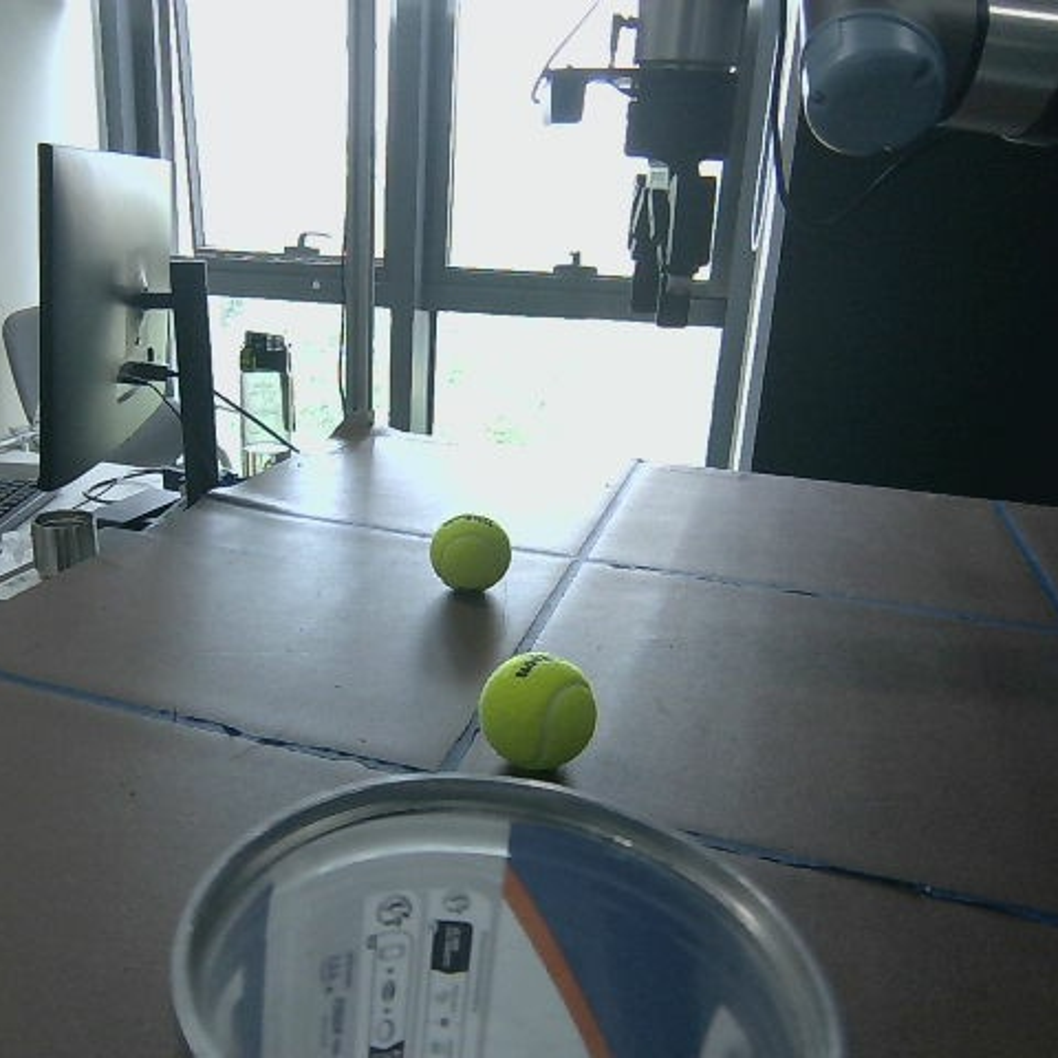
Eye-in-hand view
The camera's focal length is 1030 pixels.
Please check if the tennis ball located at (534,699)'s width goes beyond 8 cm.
Nope

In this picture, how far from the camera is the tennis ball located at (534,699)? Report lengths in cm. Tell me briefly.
Roughly 57.2 cm.

